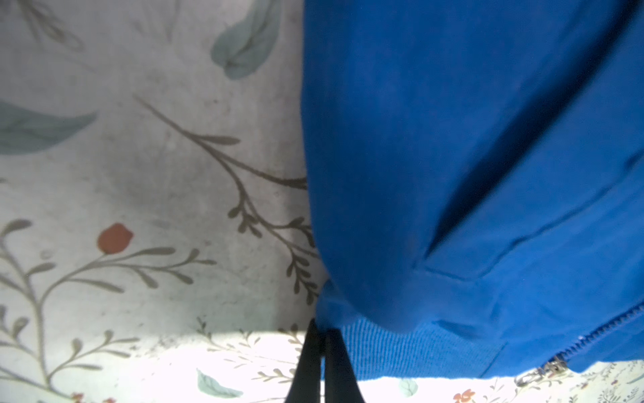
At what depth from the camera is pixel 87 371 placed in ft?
0.279

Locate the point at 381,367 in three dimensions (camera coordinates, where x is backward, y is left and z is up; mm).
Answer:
(-117, -31, -81)

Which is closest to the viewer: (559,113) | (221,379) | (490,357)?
(559,113)

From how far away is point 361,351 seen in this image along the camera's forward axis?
0.108 meters

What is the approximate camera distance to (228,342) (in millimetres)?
93

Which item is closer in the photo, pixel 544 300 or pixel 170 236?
pixel 170 236

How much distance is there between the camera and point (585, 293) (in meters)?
0.101

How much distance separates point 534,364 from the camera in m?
0.151

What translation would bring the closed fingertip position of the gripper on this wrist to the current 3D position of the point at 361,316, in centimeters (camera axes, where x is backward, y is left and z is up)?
(-0.2, -1.7, 0.4)

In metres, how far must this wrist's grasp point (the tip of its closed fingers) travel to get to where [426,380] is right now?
0.092

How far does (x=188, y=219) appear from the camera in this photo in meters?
0.069

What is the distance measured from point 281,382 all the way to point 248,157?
105 mm

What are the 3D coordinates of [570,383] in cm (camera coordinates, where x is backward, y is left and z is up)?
(-18.5, -20.5, -14.1)

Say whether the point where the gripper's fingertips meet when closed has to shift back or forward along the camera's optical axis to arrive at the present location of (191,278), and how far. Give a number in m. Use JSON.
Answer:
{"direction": "back", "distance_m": 0.018}

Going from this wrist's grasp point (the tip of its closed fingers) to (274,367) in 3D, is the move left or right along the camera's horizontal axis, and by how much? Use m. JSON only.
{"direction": "left", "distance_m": 0.022}

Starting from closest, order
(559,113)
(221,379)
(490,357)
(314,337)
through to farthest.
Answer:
(559,113)
(314,337)
(221,379)
(490,357)

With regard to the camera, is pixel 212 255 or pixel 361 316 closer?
pixel 212 255

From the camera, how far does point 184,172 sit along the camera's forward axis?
6.4 centimetres

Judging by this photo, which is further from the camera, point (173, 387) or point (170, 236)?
point (173, 387)

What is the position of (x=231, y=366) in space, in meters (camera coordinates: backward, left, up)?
(-0.099, 0.040, -0.068)

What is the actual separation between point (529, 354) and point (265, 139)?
0.651ft

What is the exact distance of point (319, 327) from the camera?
0.086m

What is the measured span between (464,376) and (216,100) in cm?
19.3

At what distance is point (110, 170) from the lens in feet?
0.197

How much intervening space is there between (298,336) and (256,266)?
41mm

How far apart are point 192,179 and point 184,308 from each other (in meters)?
0.048

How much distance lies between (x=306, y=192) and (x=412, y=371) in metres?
0.117
